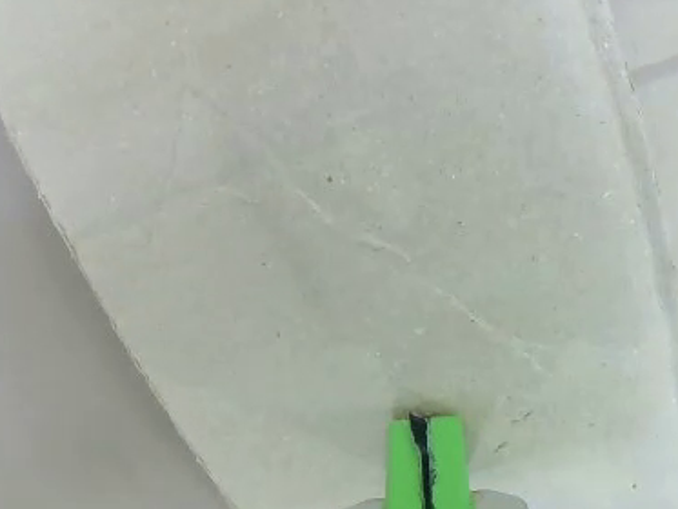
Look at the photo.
[request] What's the camera's distance to the surface at column 204, row 477? Answer in cm. Digits only.
[reply] 25.3
[request] is the camera less than 30 cm away from the surface at column 135, row 126
Answer yes or no.
[reply] Yes
[request] Guess how far the surface at column 548, row 342 is from the lens. Answer in cm. Digits only.
[reply] 13.9
[request] Could you tell me how far apart the surface at column 135, row 126 and the surface at column 544, row 279 really are? Answer in cm. Digits only.
[reply] 9.2
[request] Is the camera more than 9.2 cm away from the surface at column 628, row 189? Answer yes or no.
[reply] Yes
[request] How much distance lies between the surface at column 548, row 342 and the surface at column 209, row 6, point to point? Answer in cm. Digits only.
[reply] 10.0
[request] The surface at column 393, row 15 closer than 30 cm to the lens? Answer yes or no.
[reply] Yes
